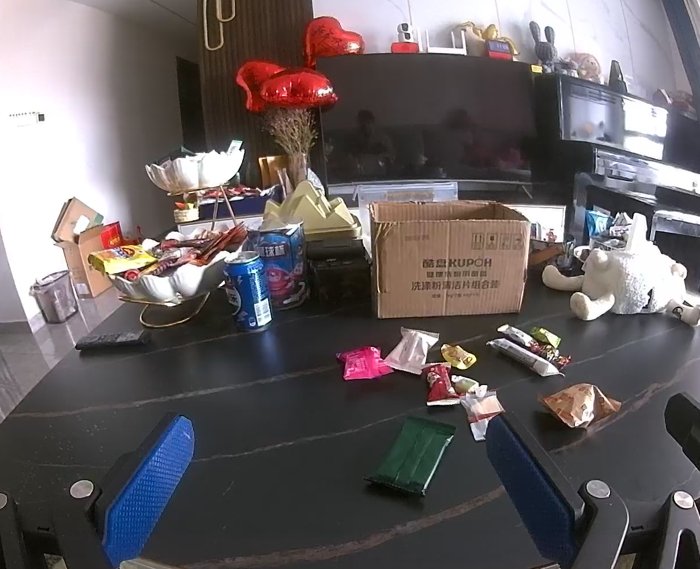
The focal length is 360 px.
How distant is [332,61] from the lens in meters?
1.566

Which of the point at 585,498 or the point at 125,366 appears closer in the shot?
the point at 585,498

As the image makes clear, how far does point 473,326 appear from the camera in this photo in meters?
0.505

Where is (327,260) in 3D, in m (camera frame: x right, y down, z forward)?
(-0.038, -0.040, 0.601)

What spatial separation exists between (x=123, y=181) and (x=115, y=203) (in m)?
0.232

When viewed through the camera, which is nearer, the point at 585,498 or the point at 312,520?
the point at 585,498

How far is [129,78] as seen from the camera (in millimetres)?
2343

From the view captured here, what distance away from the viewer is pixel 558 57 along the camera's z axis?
1509 mm

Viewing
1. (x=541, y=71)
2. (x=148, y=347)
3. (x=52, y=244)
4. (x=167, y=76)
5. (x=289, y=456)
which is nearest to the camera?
(x=289, y=456)

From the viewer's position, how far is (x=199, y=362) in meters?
0.456

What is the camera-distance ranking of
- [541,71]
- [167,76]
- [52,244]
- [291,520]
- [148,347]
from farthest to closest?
[167,76]
[52,244]
[541,71]
[148,347]
[291,520]

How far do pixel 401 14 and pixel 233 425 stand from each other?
2.108m

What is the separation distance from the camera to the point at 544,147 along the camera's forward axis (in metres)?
1.703

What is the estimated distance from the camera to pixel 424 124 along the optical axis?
5.596ft

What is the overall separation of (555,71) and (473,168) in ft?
2.742

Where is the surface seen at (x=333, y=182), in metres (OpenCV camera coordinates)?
(-0.085, -0.548, 1.845)

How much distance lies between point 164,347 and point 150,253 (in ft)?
0.695

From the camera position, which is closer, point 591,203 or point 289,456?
point 289,456

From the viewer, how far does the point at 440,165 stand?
1797 millimetres

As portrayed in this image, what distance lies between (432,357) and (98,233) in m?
2.452

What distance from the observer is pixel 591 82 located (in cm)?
137.9

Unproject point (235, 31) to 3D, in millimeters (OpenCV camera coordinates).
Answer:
(-625, -1450, 1559)

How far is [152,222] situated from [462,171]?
2685mm
